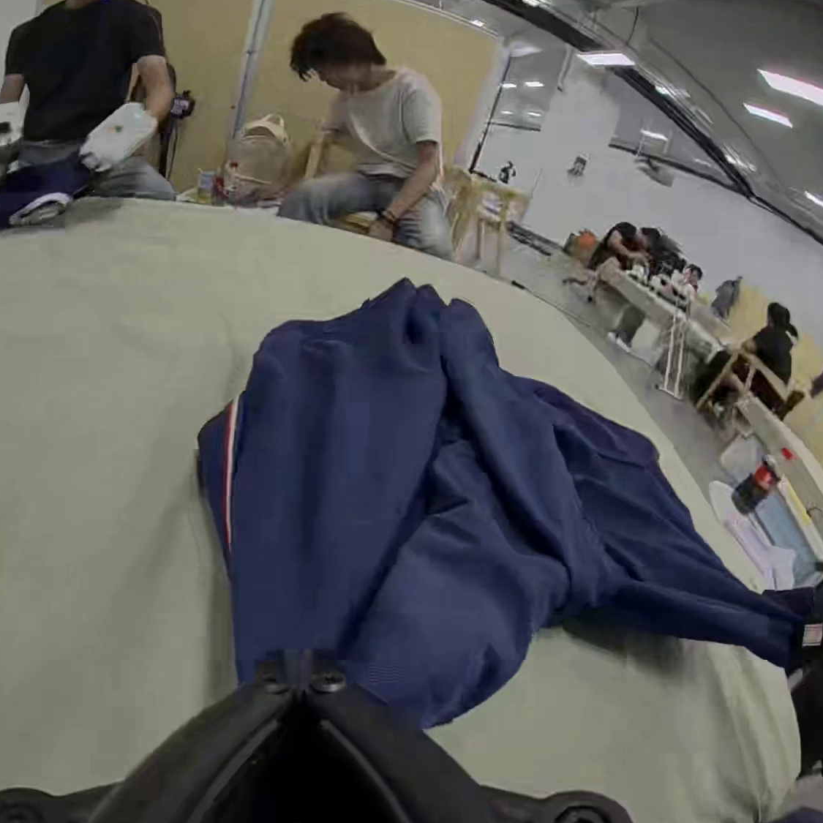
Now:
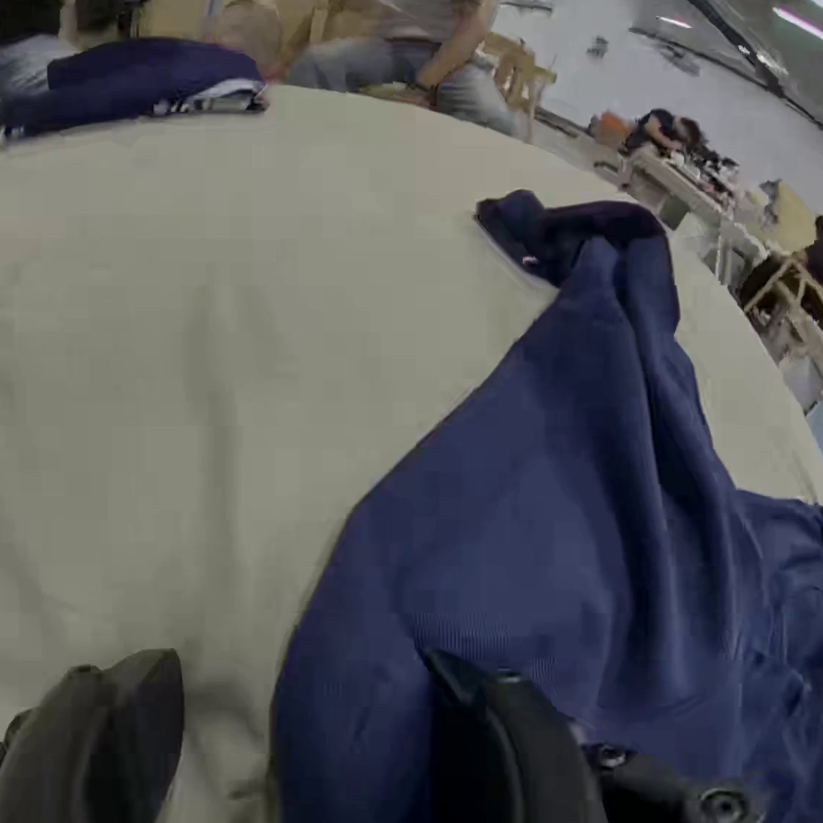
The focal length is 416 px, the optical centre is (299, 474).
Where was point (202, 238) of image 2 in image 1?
[216, 306]
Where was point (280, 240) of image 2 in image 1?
[250, 311]
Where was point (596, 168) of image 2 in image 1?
[565, 284]
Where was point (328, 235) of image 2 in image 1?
[273, 312]
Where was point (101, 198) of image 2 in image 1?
[167, 279]
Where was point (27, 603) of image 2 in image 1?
[139, 398]
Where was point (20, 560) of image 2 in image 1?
[138, 387]
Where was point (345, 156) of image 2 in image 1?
[297, 272]
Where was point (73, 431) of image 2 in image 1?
[162, 359]
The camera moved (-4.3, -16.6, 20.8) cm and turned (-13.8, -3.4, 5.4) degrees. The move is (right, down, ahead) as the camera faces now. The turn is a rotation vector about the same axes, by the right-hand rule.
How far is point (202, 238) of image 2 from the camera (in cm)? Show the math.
Match in image 1: (216, 306)
Lens distortion: too large to triangulate
Estimated depth ≈ 18.8 cm
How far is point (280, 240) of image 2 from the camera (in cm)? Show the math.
Match in image 1: (250, 311)
Lens distortion: too large to triangulate
Estimated depth ≈ 19.3 cm
